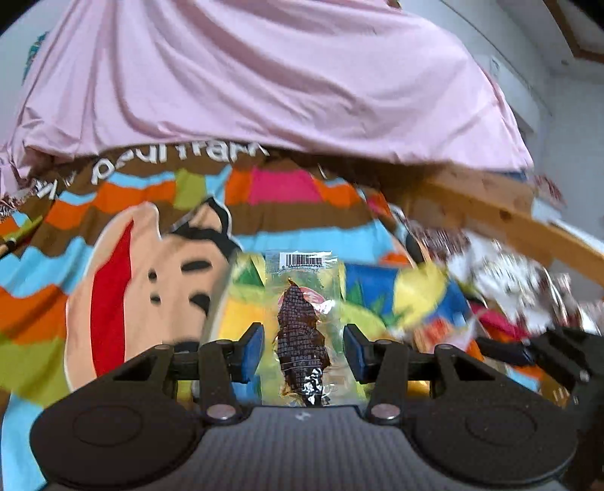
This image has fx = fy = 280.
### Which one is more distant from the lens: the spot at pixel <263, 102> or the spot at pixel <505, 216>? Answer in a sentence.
When the spot at pixel <263, 102> and the spot at pixel <505, 216> are compared by camera distance, the farther is the spot at pixel <263, 102>.

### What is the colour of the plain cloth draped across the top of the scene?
Light pink

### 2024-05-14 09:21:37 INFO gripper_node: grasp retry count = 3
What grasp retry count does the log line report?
The log line reports a grasp retry count of 3.

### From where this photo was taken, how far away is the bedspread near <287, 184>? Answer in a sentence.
The distance between the lens and the bedspread near <287, 184> is 53.5 cm.

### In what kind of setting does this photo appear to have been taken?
Indoors, in a room

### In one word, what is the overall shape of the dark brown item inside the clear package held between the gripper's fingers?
Elongated

